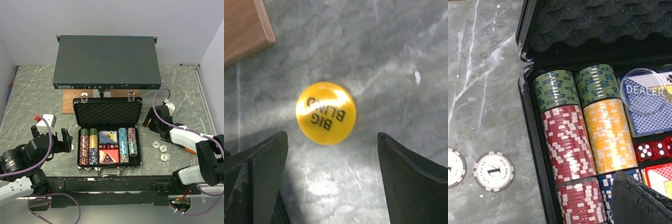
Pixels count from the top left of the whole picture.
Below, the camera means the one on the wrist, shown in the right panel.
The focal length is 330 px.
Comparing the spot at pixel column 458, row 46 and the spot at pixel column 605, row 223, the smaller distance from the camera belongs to the spot at pixel column 605, row 223.
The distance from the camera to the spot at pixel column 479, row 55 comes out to 35 centimetres.
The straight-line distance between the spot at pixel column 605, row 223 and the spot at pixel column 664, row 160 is 9 centimetres.
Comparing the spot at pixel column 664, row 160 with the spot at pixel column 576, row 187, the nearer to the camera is the spot at pixel column 576, row 187.
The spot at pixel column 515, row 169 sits 32 centimetres from the camera.
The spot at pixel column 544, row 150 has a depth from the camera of 31 centimetres.
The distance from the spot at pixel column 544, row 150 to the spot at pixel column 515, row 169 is 4 centimetres.
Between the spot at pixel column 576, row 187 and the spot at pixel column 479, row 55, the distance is 17 centimetres.
